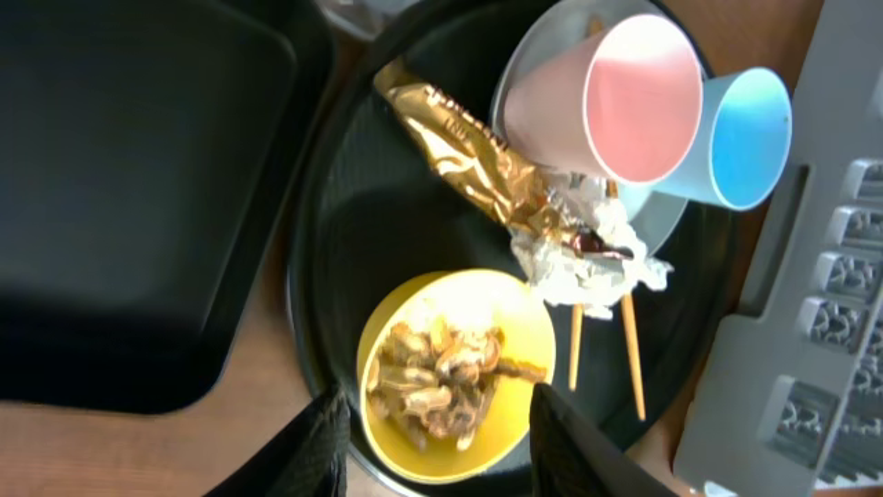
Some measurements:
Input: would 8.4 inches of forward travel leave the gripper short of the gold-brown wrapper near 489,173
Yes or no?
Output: no
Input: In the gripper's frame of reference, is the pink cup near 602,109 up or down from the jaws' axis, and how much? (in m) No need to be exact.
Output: Go 0.03 metres up.
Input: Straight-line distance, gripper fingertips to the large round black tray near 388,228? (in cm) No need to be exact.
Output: It's 17 centimetres.
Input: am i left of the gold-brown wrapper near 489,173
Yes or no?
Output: yes
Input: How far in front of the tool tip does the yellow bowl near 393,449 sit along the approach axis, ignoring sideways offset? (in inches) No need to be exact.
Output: 4 inches in the pointing direction.
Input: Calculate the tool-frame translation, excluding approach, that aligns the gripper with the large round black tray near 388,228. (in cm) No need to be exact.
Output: Go 3 centimetres left and 3 centimetres down.
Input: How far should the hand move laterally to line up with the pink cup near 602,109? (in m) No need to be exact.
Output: Roughly 0.09 metres right.
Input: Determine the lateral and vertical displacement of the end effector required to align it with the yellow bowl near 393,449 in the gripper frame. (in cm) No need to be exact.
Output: It's 3 centimetres left and 13 centimetres down.
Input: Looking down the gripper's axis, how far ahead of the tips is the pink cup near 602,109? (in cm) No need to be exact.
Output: Close to 18 centimetres.
